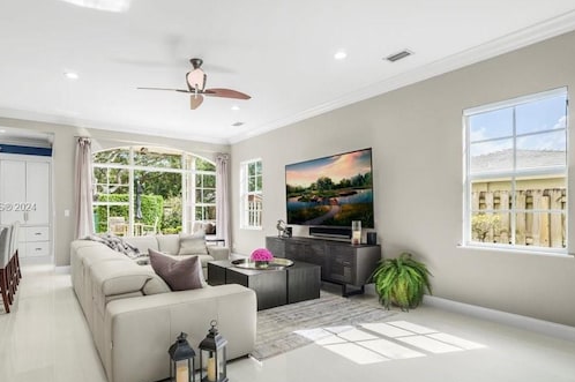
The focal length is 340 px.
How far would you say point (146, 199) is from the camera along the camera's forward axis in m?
7.28

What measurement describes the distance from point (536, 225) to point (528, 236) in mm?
124

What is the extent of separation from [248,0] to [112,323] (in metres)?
2.59

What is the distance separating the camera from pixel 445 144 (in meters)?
4.13

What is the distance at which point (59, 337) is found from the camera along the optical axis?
2.87 metres

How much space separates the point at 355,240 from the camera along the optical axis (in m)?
4.72

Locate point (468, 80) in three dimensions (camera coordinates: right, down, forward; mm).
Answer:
(1958, -1204, 3992)

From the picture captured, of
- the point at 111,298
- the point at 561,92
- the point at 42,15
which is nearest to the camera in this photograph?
the point at 111,298

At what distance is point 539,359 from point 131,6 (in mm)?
4286

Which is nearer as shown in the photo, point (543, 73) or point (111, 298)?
point (111, 298)

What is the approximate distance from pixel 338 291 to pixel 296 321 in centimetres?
150

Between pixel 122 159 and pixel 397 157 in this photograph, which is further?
pixel 122 159

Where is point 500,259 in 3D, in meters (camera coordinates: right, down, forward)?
(2.15, 0.70, 3.65)

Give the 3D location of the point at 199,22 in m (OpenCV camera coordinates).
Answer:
(-0.81, -1.51, 3.08)

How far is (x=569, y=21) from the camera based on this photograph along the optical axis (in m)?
3.27

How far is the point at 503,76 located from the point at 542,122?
1.95ft

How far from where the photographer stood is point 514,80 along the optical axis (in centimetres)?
366

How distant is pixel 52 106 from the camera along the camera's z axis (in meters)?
5.36

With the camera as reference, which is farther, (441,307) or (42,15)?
(441,307)

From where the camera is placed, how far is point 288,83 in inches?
184

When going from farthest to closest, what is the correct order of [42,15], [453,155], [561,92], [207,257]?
[207,257] → [453,155] → [561,92] → [42,15]

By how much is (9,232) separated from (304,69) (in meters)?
3.97

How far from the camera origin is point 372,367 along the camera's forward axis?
2517 mm
